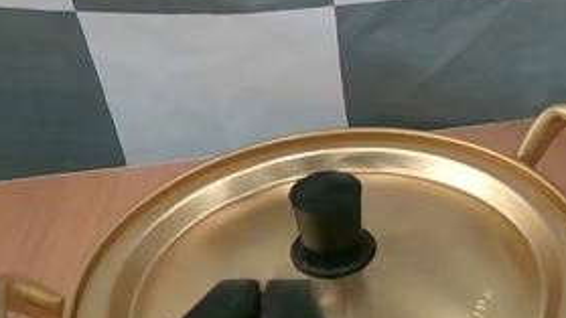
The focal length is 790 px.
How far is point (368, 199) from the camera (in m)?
0.290
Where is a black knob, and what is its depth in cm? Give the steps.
Pixel: (333, 246)
Edges: (330, 170), (334, 276)
Size in pixels = √((334 − 330)² + (276 − 170)²) = 106 px
Actual size ≈ 3.2 cm
Distance from the camera = focal length × actual size ÷ size in pixels = 790 × 3.2 ÷ 106 = 23.8 cm
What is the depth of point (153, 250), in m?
0.280
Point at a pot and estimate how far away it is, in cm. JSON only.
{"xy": [455, 272], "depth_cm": 24.3}
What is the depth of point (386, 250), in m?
0.253
